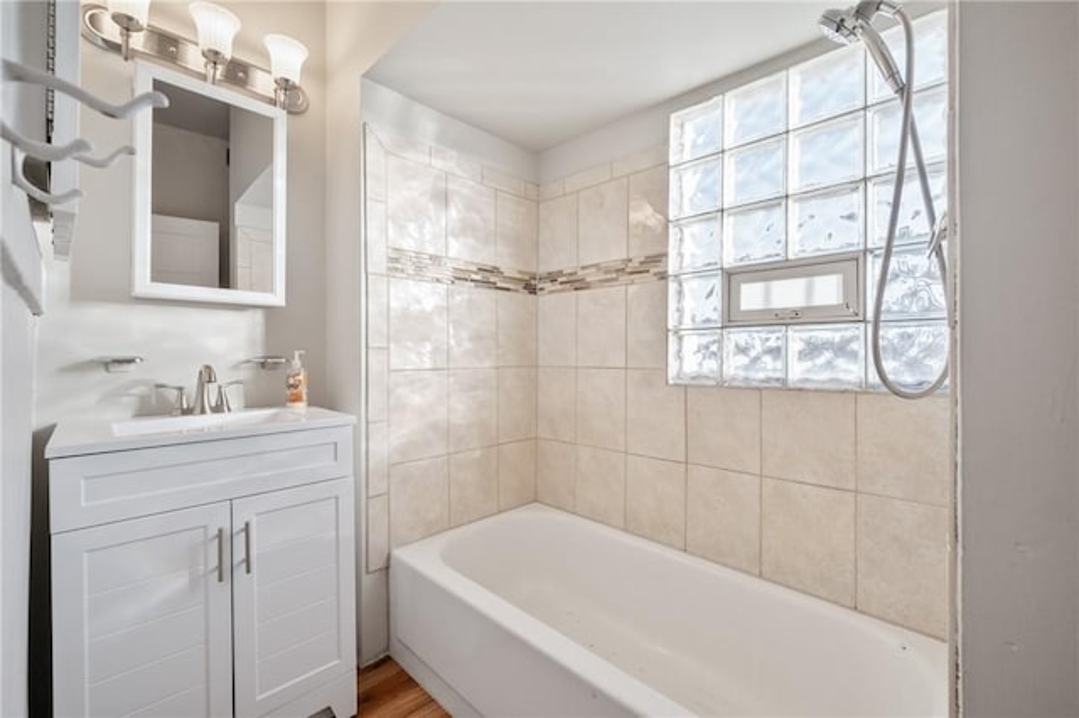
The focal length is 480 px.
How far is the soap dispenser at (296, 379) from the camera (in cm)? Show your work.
Edges: (296, 350), (296, 408)
Physical size ≈ 21.2 cm
Size in pixels = 408 - 350 = 58 px
Depth = focal length × physical size / size in pixels = 480 × 21.2 / 58 = 175.4 cm
